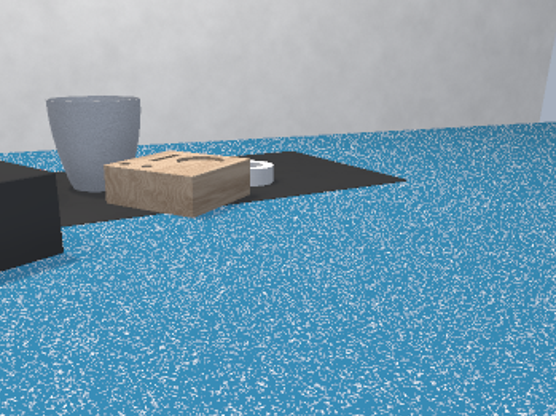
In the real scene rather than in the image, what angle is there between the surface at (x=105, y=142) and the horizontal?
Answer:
80°
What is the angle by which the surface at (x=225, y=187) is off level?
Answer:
90°
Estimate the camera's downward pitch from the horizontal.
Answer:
15°
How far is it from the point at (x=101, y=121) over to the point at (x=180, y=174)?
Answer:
4.7 in
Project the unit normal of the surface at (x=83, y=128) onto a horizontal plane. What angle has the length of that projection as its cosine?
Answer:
6°
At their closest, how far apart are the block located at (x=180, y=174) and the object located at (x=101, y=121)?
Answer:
0.7 in
